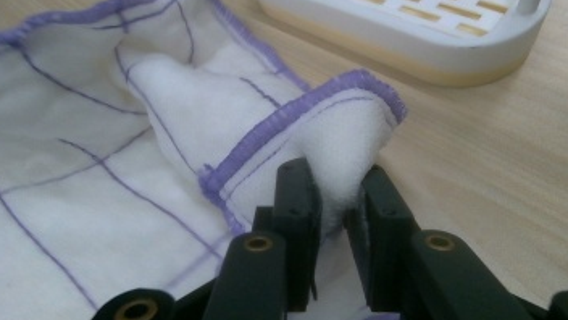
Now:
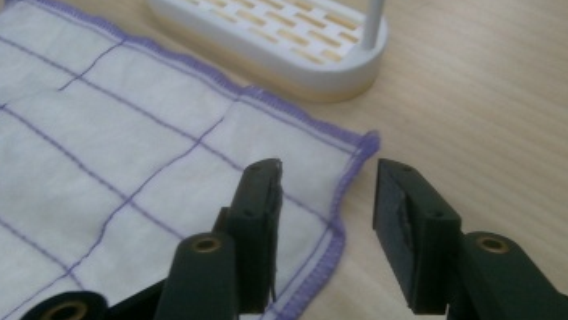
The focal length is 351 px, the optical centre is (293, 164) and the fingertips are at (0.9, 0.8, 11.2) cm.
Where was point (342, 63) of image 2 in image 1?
[491, 36]
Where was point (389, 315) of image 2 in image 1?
out of view
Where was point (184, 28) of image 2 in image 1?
[294, 16]
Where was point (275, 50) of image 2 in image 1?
[402, 28]
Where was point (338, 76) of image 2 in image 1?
[485, 52]
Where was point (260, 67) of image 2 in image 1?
[384, 49]
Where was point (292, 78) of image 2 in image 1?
[425, 59]
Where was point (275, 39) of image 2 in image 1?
[399, 17]
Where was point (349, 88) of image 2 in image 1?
[499, 65]
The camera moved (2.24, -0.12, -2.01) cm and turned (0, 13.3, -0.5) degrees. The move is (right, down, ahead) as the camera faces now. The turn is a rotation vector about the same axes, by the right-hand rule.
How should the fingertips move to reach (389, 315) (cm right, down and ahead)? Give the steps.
Match in image 1: out of view, so can't triangulate
Depth ≈ 14.5 cm
Right of the camera = (x - centre x) * depth / focal length = (389 - 293) * 14.5 / 351 = 4.0 cm
Down from the camera = (y - centre y) * depth / focal length = (315 - 164) * 14.5 / 351 = 6.2 cm
Offset = (right, down, depth) - fingertips = (4.0, 6.2, 14.5) - (0.9, 0.8, 11.2) = (3.1, 5.4, 3.3) cm
Would closing now pinch that exact spot? no
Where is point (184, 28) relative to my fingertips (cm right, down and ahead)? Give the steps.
Match in image 1: (294, 16)
Lens distortion: small
With the camera's turn undone = (294, 16) rotated by (0, -13.3, 0.5) degrees = (212, 12)
Parallax in x = 212 - 184 = 28 px
Pixels from centre = 212 - 293 = -81 px
Depth = (focal length * move right - pixels from centre * move ahead) / parallax = (351 * 2.24 - (-81) * (-2.01)) / 28 = (786.24 - 162.81) / 28 = 623.43 / 28 = 22.3 cm
Right of the camera = (x - centre x) * depth / focal length = (184 - 293) * 22.3 / 351 = -6.9 cm
Down from the camera = (y - centre y) * depth / focal length = (28 - 164) * 22.3 / 351 = -8.6 cm
Offset = (right, down, depth) - fingertips = (-6.9, -8.6, 22.3) - (0.9, 0.8, 11.2) = (-7.8, -9.4, 11.1) cm
Would closing now pinch that exact spot? no
